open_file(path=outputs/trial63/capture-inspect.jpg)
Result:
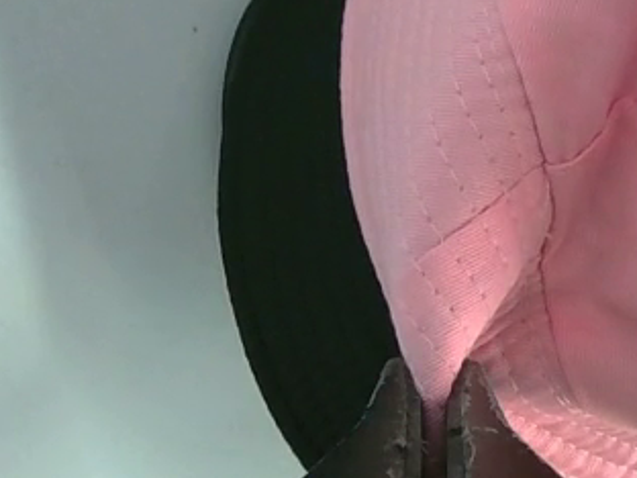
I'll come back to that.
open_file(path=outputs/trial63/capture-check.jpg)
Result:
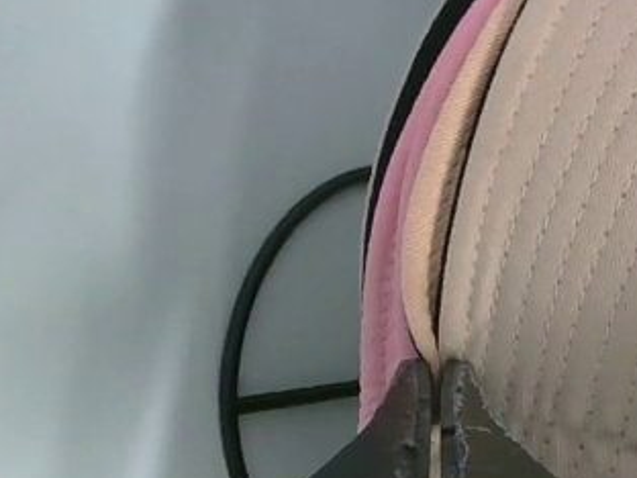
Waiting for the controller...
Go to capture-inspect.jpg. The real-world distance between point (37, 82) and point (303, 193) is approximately 6.7 cm.
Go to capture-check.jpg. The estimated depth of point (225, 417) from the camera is 22.2 cm.
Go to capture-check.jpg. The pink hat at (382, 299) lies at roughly 14.1 cm from the camera.
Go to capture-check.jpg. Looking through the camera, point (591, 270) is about 12.2 cm away.
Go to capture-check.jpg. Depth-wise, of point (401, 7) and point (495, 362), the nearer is point (495, 362).
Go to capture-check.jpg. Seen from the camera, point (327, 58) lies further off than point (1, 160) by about 6.2 cm.
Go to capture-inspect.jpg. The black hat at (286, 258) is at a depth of 21.0 cm.
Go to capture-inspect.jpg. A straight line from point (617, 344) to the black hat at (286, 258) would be 8.7 cm long.
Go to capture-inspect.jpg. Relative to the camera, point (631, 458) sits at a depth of 16.3 cm.
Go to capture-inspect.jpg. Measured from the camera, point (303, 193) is 20.7 cm away.
